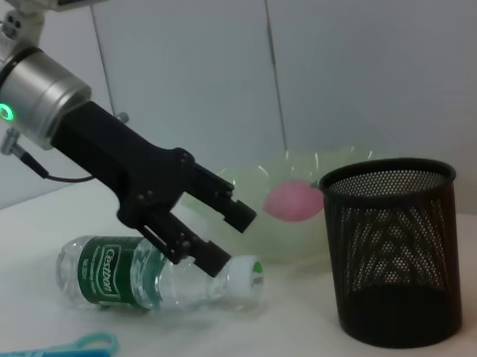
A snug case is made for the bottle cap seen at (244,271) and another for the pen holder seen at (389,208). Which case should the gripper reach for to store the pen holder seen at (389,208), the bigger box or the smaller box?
the bigger box

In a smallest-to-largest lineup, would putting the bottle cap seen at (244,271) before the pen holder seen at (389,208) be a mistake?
no

